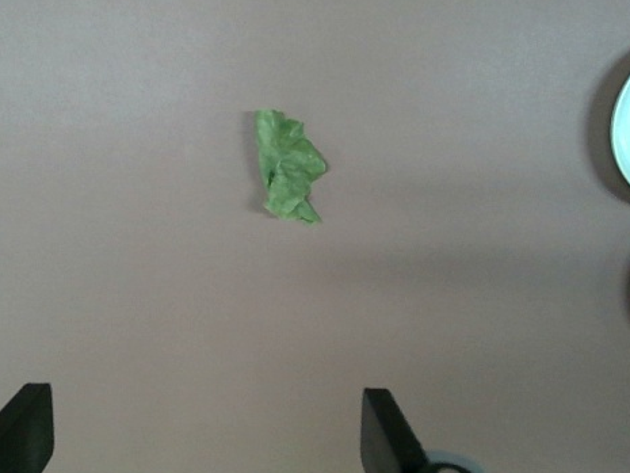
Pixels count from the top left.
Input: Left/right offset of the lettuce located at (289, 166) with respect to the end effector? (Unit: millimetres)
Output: Right 63 millimetres
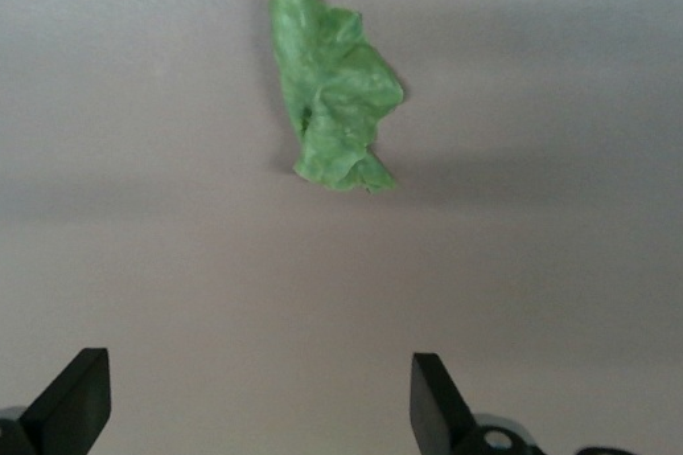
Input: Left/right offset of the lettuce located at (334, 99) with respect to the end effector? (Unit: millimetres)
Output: Right 36 millimetres
